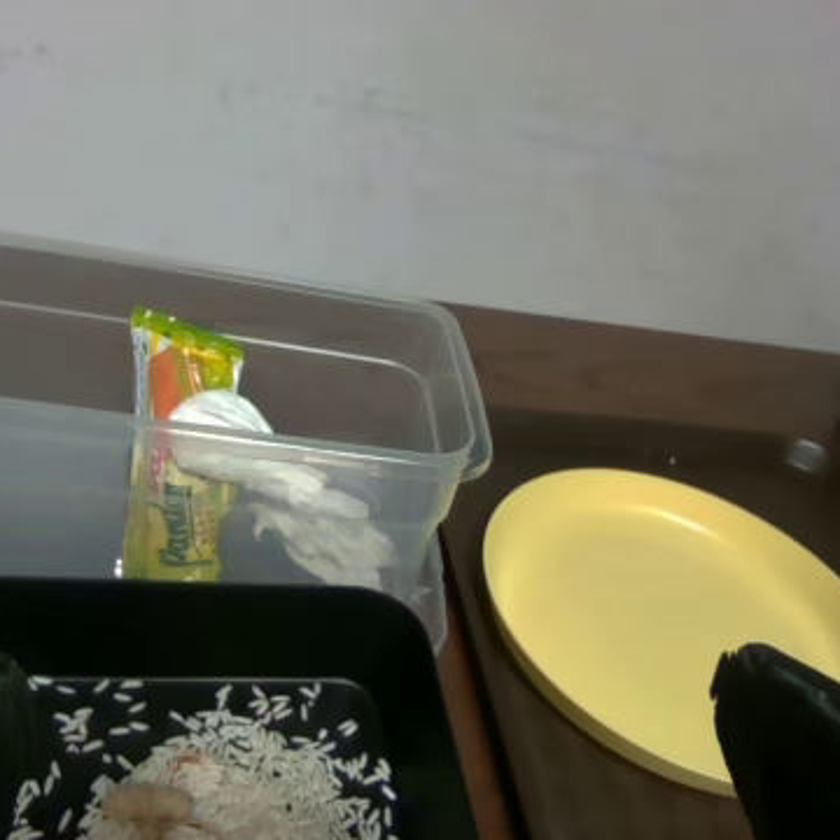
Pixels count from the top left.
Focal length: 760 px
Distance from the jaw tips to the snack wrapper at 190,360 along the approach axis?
approximately 0.249 meters

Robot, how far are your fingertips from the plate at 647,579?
approximately 0.308 meters

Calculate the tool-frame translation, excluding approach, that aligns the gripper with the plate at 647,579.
right: 0.136 meters, down: 0.159 meters

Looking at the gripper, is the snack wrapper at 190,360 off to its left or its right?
left

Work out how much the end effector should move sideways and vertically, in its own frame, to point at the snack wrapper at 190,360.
left: 0.081 meters, down: 0.054 meters

